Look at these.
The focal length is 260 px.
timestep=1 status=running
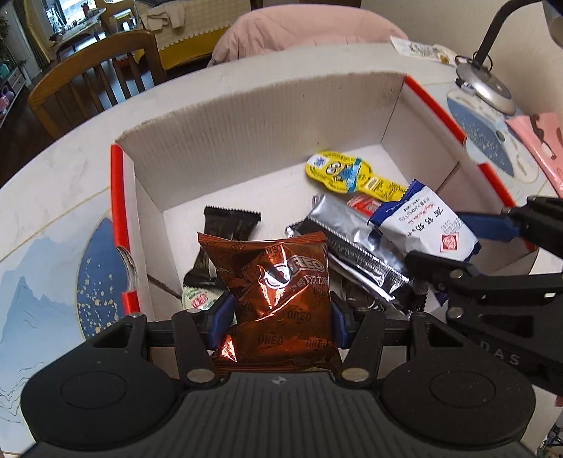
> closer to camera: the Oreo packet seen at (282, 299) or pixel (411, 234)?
the Oreo packet seen at (282, 299)
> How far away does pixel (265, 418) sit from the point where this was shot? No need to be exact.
roughly 46 millimetres
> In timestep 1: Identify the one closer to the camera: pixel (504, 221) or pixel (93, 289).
pixel (504, 221)
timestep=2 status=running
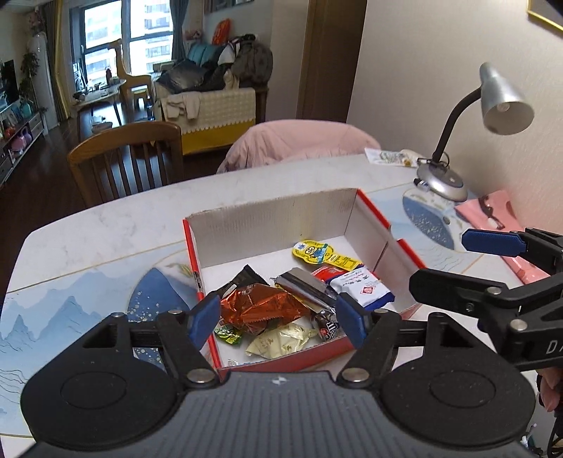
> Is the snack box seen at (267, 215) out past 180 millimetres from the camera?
yes
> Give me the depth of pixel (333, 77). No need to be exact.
roughly 2100 millimetres
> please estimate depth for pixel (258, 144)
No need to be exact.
roughly 803 millimetres
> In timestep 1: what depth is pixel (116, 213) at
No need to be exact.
roughly 138 millimetres
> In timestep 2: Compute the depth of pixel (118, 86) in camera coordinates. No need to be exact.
roughly 2667 millimetres
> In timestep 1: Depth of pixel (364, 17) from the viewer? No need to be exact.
roughly 464 millimetres
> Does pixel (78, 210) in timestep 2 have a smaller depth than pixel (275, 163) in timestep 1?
no
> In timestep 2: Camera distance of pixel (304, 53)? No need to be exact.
roughly 1787 millimetres
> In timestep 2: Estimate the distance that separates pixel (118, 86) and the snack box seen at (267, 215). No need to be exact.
roughly 3715 millimetres
